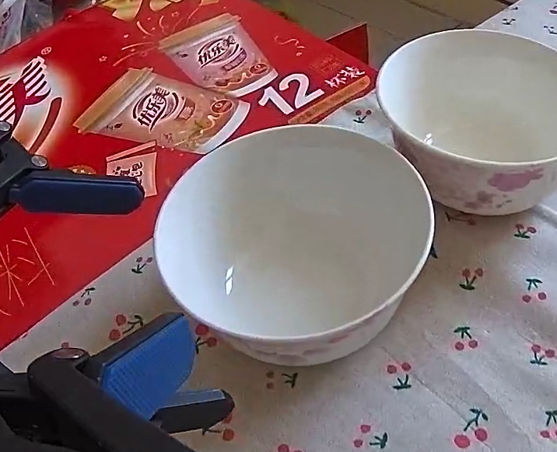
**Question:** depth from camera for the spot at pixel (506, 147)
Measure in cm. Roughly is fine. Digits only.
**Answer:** 30

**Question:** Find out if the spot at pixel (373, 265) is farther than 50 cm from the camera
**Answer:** nope

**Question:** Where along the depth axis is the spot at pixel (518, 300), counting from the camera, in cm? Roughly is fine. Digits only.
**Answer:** 24

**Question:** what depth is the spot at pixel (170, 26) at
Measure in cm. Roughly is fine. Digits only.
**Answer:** 50

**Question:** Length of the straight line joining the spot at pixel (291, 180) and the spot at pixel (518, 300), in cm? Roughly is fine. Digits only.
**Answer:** 12

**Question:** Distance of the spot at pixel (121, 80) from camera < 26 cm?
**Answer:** nope

